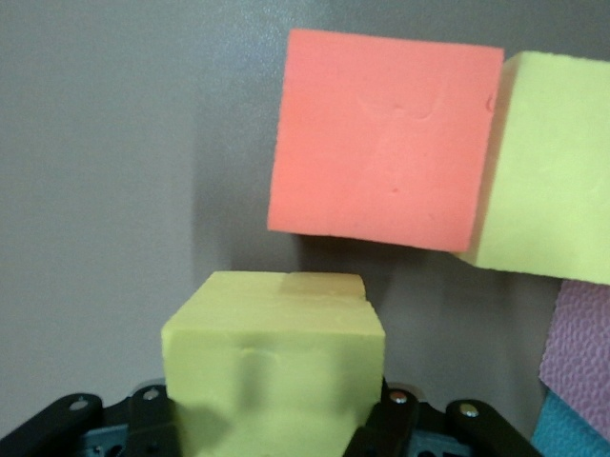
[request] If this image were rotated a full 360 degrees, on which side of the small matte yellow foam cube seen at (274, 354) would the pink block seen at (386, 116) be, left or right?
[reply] Right
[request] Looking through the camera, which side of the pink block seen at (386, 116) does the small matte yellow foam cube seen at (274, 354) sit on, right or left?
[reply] Left
